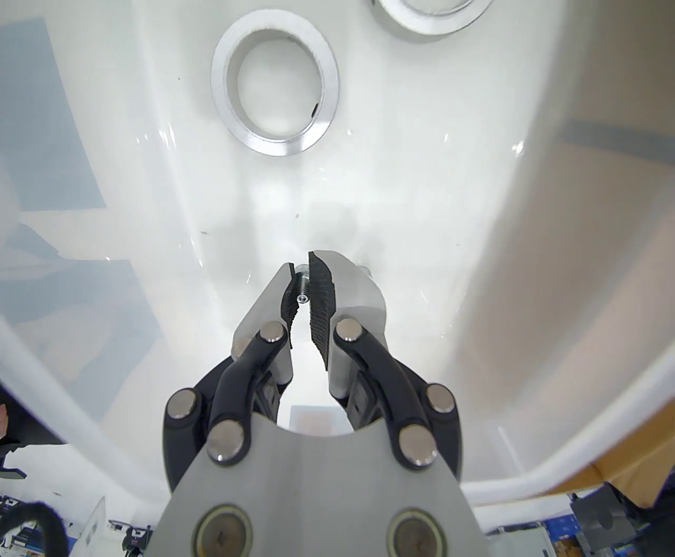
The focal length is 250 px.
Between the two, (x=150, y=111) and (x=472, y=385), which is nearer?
(x=150, y=111)

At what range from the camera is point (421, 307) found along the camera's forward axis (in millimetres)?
173

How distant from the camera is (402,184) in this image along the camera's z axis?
12.8 cm

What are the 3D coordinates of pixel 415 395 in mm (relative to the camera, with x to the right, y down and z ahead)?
(24, 35, 68)

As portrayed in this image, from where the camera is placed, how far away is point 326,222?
0.141 metres

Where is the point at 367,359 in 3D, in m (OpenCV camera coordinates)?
(0.012, 0.028, 0.077)

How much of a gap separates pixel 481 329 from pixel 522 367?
36 millimetres

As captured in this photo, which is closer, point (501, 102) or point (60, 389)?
point (60, 389)

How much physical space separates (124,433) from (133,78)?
0.473 feet

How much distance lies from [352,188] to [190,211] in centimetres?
8.5

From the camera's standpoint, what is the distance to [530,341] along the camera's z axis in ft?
0.389

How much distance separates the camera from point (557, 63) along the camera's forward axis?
0.094 metres

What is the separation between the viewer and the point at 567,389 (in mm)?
99

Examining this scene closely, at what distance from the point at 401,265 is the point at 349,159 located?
0.230ft

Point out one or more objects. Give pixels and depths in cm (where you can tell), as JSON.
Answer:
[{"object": "bolt", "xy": [300, 289], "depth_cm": 12.4}, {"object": "ring", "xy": [224, 78]}, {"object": "bin", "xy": [422, 211], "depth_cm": 13.6}]

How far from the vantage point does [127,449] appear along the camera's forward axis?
95 millimetres

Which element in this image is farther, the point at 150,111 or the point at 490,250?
the point at 490,250

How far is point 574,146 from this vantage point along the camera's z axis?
9.3 cm
